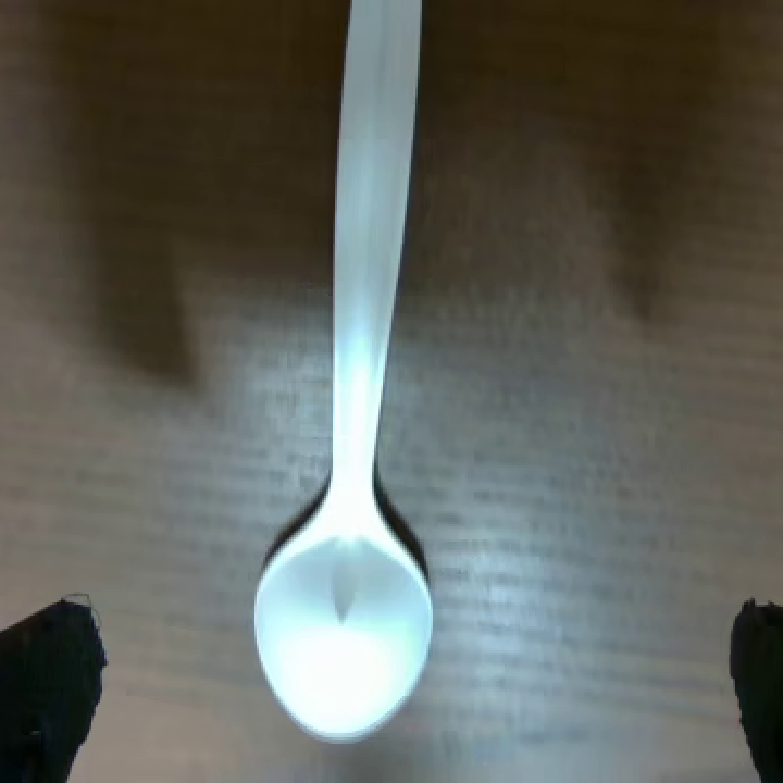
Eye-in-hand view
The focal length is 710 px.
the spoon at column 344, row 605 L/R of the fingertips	Left
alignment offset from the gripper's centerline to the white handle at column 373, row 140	Left by 0.5 cm, up by 5.9 cm
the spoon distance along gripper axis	3.8 cm
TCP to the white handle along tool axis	4.9 cm
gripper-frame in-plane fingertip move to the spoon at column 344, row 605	Left by 1.2 cm, down by 2.9 cm
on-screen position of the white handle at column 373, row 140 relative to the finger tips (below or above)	Above
